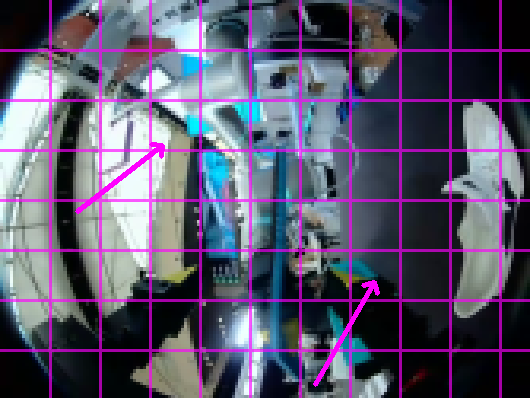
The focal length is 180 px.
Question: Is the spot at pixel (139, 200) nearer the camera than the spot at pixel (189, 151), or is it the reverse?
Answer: The spot at pixel (139, 200).

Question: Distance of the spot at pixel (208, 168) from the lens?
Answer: ~6.51 m.

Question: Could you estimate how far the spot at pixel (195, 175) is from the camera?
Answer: ~6.37 m.

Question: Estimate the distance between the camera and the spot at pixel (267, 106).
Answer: ~3.93 m.

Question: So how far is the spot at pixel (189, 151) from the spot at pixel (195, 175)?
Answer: ~0.98 m.

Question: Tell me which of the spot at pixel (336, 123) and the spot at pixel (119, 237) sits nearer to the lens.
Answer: The spot at pixel (336, 123).

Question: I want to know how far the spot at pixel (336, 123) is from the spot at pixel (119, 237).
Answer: ~6.01 m.

